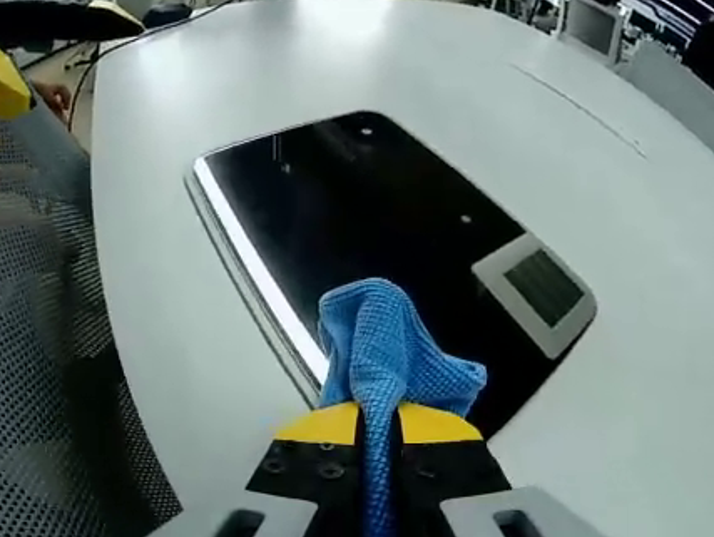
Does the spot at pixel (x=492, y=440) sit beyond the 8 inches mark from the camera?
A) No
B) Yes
A

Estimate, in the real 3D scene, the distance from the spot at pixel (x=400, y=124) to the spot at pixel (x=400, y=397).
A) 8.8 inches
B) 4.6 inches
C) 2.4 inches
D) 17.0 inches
A

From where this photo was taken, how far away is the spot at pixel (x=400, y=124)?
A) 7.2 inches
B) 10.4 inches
B

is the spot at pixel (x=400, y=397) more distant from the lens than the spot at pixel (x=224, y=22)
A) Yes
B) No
B

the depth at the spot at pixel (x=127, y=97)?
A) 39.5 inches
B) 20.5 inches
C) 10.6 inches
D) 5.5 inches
C

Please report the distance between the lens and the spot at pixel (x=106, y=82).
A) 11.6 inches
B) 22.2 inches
A

